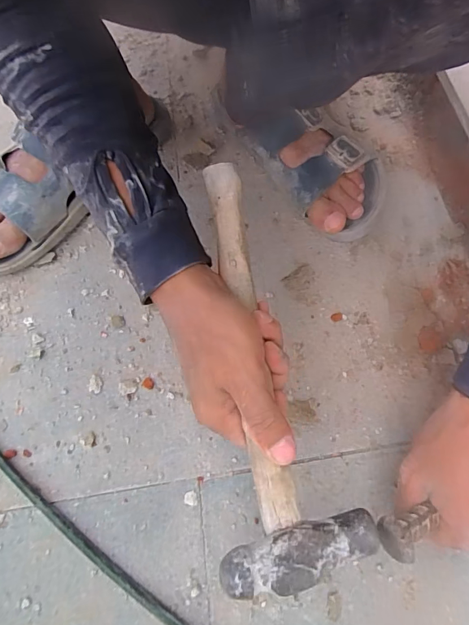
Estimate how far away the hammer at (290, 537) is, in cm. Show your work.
Opposite edges: (230, 163), (246, 598)
Actual span across the line of sight ≈ 28.9 cm
Span in pixels = √((246 - 230)² + (598 - 163)²) = 435 px
Focal length ≈ 410 px
Depth = focal length × actual span / span in pixels = 410 × 28.9 / 435 = 27.2 cm
